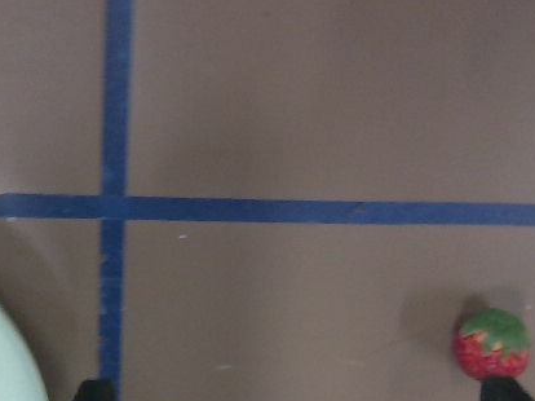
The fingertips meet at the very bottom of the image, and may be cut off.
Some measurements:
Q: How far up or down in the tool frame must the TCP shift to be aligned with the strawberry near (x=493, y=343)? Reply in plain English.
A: The up/down offset of the strawberry near (x=493, y=343) from the tool axis, in gripper coordinates, is 2.3 centimetres down.
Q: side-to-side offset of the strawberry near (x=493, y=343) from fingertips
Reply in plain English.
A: For the fingers to line up with the strawberry near (x=493, y=343), the hand should shift 8.8 centimetres to the right.
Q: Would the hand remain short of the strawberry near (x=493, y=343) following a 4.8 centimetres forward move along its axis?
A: yep
